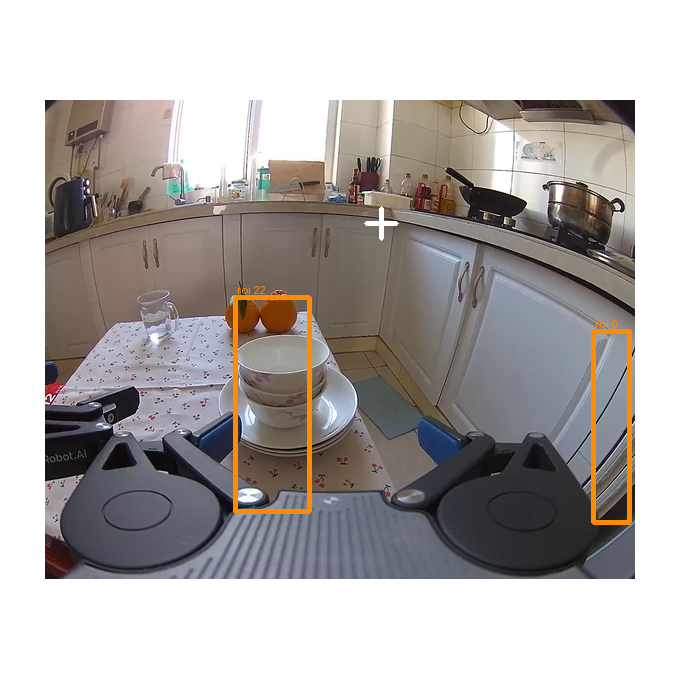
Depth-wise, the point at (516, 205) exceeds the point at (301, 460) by 475 millimetres.
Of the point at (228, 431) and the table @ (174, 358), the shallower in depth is the point at (228, 431).
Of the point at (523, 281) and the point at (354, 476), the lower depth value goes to the point at (354, 476).
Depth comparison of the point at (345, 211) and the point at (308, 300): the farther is the point at (308, 300).
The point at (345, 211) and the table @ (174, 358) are 1012 millimetres apart.
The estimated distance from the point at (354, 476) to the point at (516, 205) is 1129 millimetres.
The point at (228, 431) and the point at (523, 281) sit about 780 millimetres from each other.
